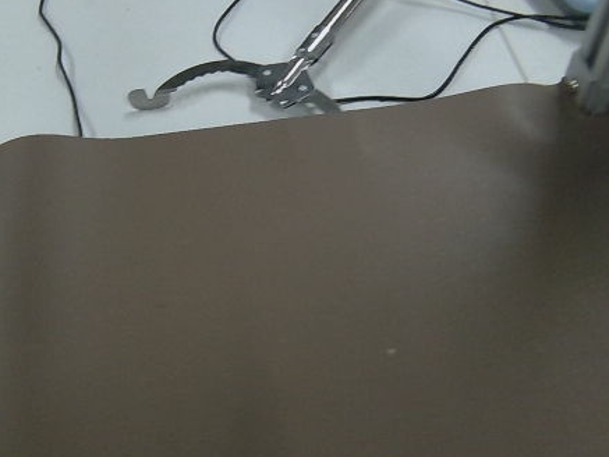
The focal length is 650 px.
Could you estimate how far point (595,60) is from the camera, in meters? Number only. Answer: 0.358
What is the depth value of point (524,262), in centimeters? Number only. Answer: 32.9
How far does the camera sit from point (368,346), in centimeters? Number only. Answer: 30.6
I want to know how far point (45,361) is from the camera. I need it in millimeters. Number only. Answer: 305
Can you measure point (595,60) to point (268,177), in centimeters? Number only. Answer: 18.8
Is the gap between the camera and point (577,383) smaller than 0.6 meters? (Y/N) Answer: Y.
